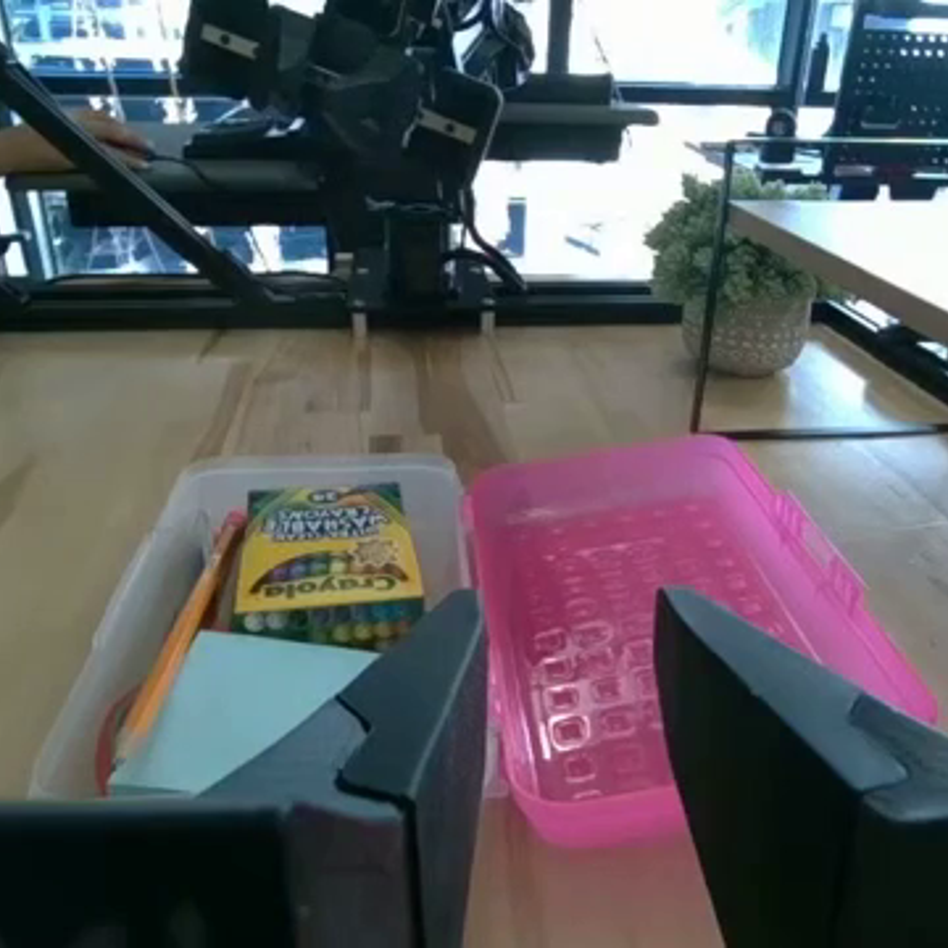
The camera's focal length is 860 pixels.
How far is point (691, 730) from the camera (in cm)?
9.1
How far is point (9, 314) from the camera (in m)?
0.681
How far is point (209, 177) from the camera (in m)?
1.010
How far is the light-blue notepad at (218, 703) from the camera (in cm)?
27.7
